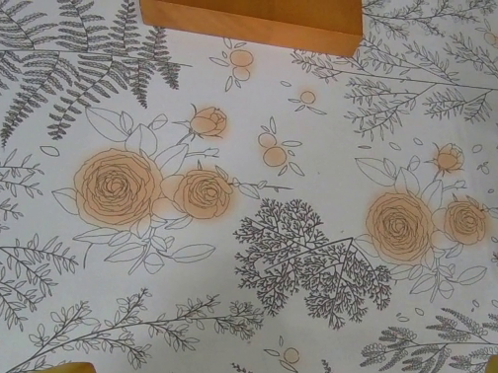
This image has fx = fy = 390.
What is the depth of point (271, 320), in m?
0.186
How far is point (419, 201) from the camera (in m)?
0.217
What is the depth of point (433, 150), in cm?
22.6
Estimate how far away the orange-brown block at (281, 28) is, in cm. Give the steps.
True size ≈ 10.8 cm
Edges: (167, 28), (362, 28)
Size in the image = 362 - 167 = 195 px
Depth = focal length · true size / size in the image = 390 · 10.8 / 195 = 21.6 cm
